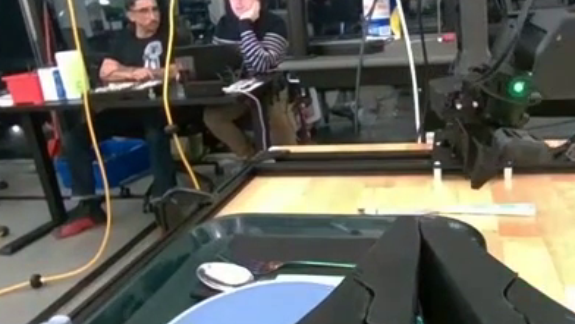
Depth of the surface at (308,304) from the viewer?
~0.34 meters.
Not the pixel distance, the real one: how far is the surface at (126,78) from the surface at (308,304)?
~2.30 meters.
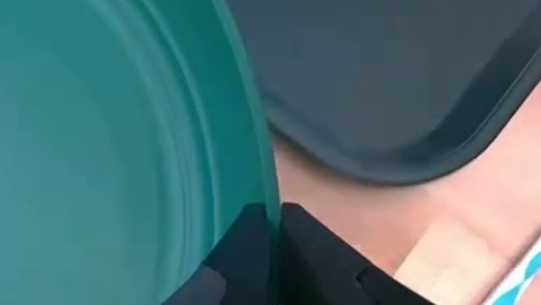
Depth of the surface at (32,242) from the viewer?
~0.14 meters.
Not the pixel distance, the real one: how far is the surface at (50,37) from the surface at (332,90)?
~0.16 meters.
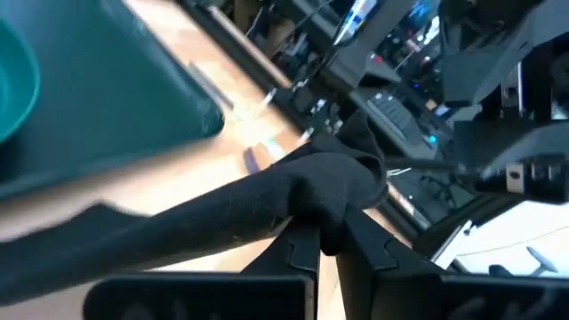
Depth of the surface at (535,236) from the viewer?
~2.20 meters.
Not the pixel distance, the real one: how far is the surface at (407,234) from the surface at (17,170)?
~0.58 meters.
